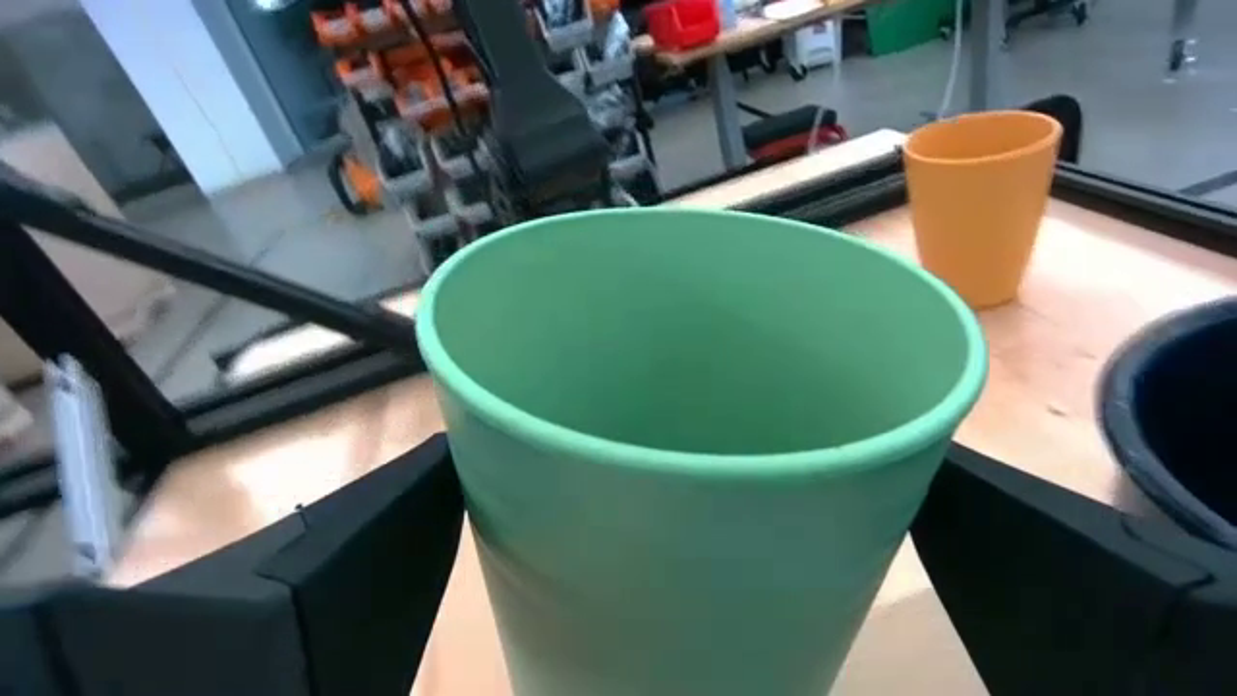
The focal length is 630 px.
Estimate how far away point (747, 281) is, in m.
0.136
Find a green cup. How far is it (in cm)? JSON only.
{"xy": [698, 426], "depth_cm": 15.1}
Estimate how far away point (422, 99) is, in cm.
188.2
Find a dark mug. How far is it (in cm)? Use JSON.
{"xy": [1181, 418], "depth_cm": 15.9}
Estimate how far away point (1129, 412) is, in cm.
13.3
